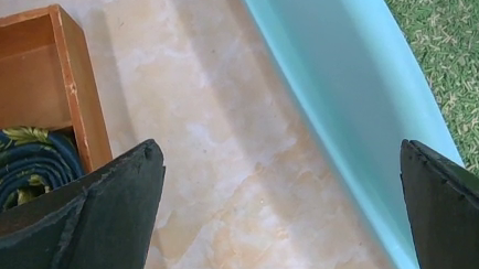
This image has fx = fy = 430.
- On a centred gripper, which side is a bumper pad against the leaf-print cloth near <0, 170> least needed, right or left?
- Right.
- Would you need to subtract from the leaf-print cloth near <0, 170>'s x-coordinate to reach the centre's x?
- No.
